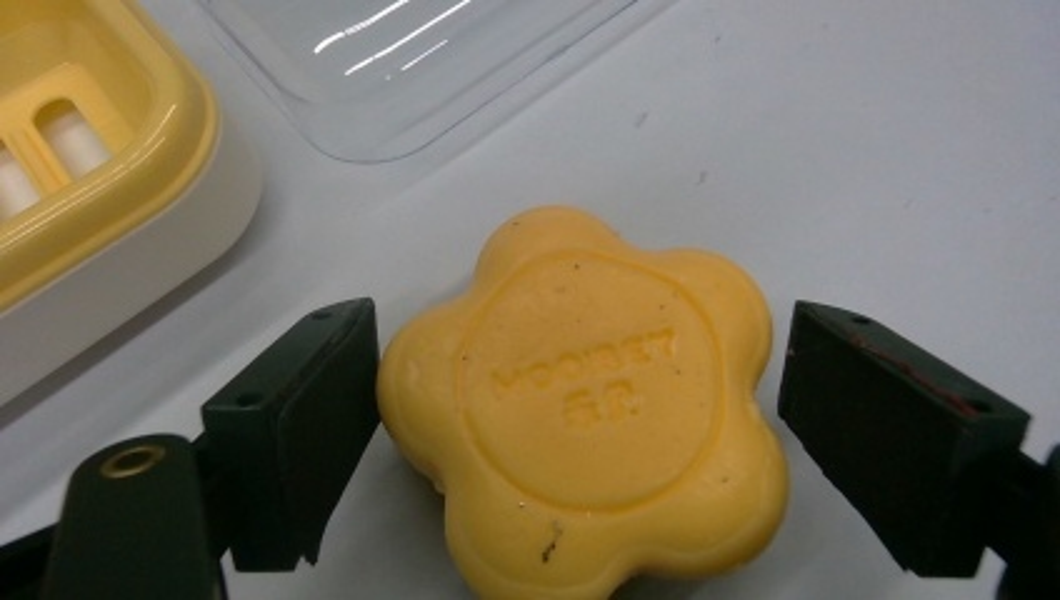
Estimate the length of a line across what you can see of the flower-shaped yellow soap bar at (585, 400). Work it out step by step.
Physical size ≈ 5.5 cm
Endpoints: (387, 423), (755, 382)
Size in pixels = √((755 − 387)² + (423 − 382)²) = 370 px
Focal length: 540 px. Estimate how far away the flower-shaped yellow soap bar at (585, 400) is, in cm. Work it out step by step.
Depth = focal length × physical size / size in pixels = 540 × 5.5 / 370 = 8.0 cm
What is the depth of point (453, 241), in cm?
12.6
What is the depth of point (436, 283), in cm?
12.2
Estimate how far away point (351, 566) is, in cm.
10.0
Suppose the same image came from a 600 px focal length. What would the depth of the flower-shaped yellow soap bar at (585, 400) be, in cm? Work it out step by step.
Depth = focal length × physical size / size in pixels = 600 × 5.5 / 370 = 8.9 cm
